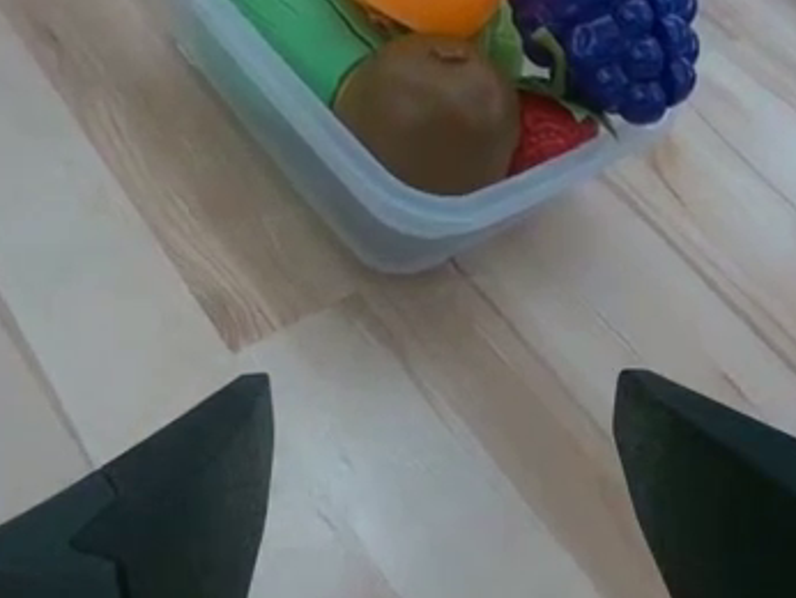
I'd like to know the width of the brown kiwi. Report lengths in inches. Reply in plain English.
Answer: About 1.8 inches across.
Find the depth of the brown kiwi. Report lengths in inches. Reply in plain English.
Answer: The depth is 7.4 inches.
